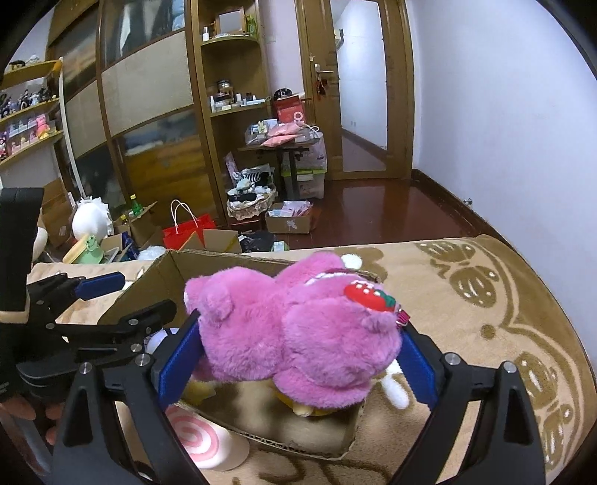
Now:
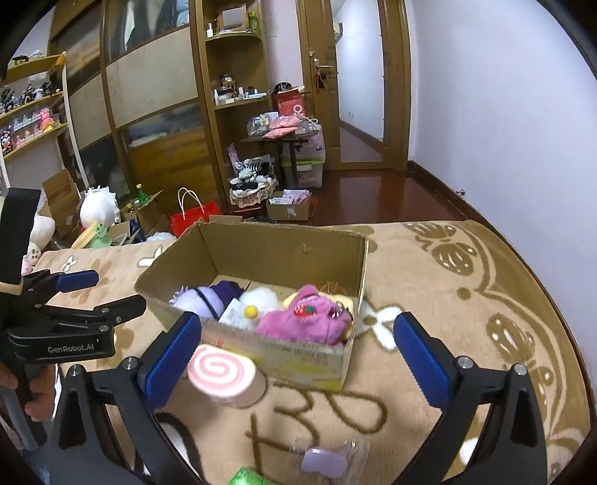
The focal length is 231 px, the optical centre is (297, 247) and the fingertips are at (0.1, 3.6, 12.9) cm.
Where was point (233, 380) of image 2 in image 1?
[208, 449]
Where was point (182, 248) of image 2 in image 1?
[154, 282]
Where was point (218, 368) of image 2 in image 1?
[191, 435]
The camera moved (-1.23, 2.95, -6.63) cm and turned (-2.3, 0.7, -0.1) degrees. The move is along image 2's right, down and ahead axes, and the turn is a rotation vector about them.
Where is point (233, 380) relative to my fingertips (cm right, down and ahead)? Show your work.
In image 1: (208, 449)
Lens distortion: too large to triangulate
Depth: about 18.9 cm
Right of the camera: about -6.1 cm
Down from the camera: about 12.7 cm
Offset = (right, down, depth) - fingertips = (-6.1, 12.7, 18.9) - (0.1, 3.6, 12.9) = (-6.2, 9.1, 6.0) cm
Would closing now pinch that exact spot? no
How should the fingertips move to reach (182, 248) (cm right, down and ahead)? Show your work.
In image 1: (154, 282)
Lens distortion: too large to triangulate
Depth: about 29.5 cm
Right of the camera: about -16.1 cm
Down from the camera: about 0.1 cm
Offset = (right, down, depth) - fingertips = (-16.1, 0.1, 29.5) - (0.1, 3.6, 12.9) = (-16.2, -3.5, 16.6) cm
Would closing now pinch that exact spot? no
